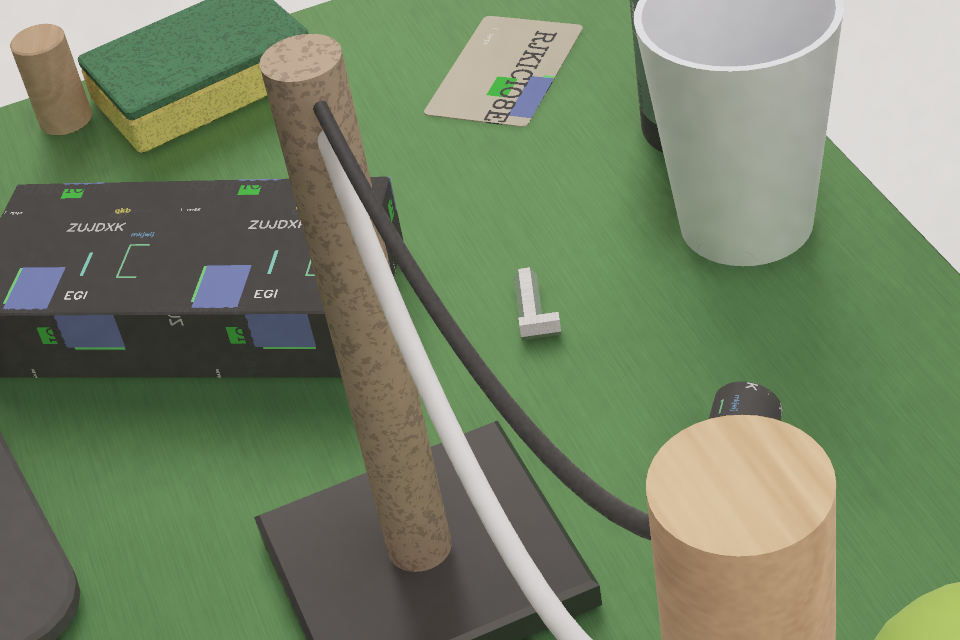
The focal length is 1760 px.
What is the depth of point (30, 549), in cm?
66.2
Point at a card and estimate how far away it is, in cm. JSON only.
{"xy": [504, 71], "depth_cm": 86.6}
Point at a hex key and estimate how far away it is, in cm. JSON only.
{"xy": [532, 308], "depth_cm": 72.5}
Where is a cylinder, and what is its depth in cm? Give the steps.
Pixel: (51, 79)
Opposite edges: (32, 26), (70, 133)
Apparent size = sqrt((70 - 32)**2 + (133 - 26)**2) = 114 px
Physical size ~ 5.5 cm
Distance from the camera = focal length * physical size / apparent size = 1760 * 5.5 / 114 = 84.9 cm
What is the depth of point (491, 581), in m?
0.614
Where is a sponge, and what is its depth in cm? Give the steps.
Pixel: (185, 68)
Opposite edges: (101, 108), (297, 21)
Apparent size = sqrt((297 - 101)**2 + (108 - 21)**2) = 214 px
Physical size ~ 10.7 cm
Distance from the camera = focal length * physical size / apparent size = 1760 * 10.7 / 214 = 88.0 cm
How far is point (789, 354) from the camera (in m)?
0.698
